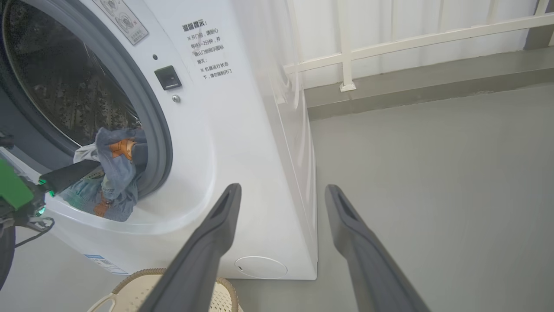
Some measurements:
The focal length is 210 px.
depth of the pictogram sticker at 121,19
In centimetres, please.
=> I'd say 19.2 centimetres.
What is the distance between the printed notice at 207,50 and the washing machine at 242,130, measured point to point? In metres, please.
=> They're about 0.081 metres apart.
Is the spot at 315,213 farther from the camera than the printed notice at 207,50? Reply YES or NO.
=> YES
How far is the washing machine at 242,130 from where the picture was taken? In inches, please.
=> The washing machine at 242,130 sits about 9.1 inches away.
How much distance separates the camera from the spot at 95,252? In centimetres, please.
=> It's roughly 50.8 centimetres from the lens.
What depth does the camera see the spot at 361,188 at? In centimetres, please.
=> 63.7 centimetres.
